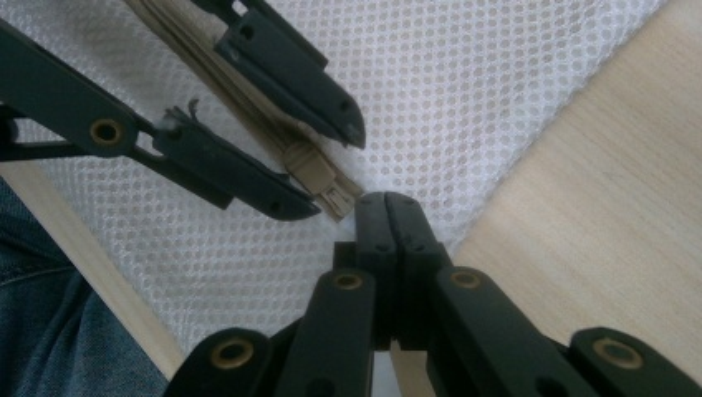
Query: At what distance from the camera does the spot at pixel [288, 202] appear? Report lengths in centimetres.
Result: 9.7 centimetres
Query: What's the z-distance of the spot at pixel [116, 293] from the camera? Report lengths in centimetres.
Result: 12.4 centimetres
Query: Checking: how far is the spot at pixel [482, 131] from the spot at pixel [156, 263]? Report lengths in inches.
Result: 4.5 inches
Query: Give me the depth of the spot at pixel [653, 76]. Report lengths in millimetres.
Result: 109 millimetres
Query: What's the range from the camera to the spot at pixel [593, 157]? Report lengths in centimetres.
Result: 10.9 centimetres
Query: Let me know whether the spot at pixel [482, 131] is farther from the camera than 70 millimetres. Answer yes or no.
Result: Yes
